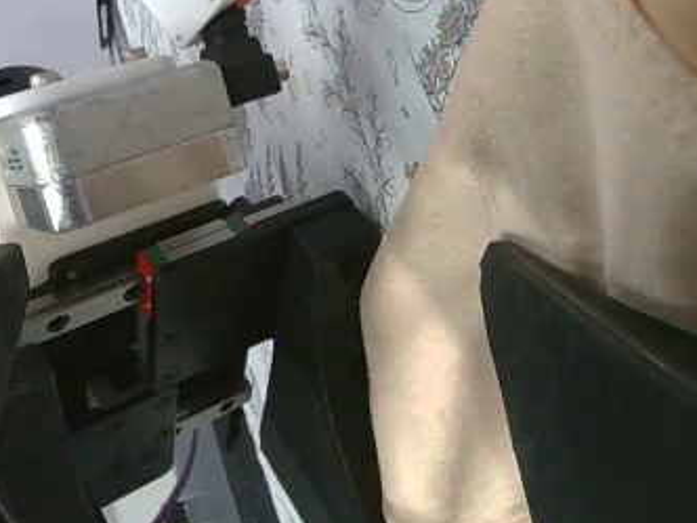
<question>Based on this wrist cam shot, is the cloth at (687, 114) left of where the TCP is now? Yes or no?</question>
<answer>no</answer>
